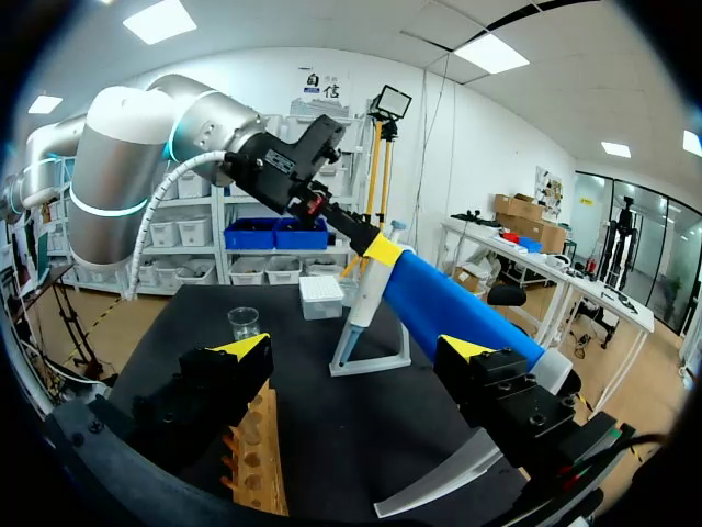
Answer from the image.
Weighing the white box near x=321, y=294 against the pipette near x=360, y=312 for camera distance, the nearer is the pipette.
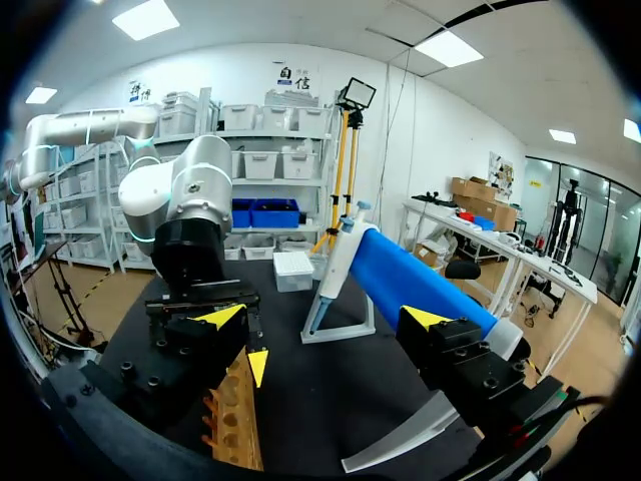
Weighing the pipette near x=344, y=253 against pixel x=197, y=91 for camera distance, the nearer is the pipette near x=344, y=253.
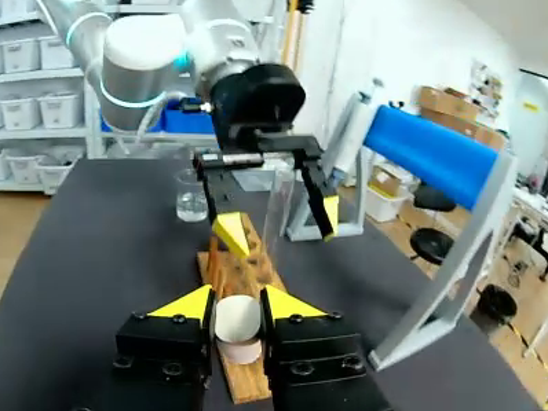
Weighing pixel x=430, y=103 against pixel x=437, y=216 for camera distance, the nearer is pixel x=437, y=216.
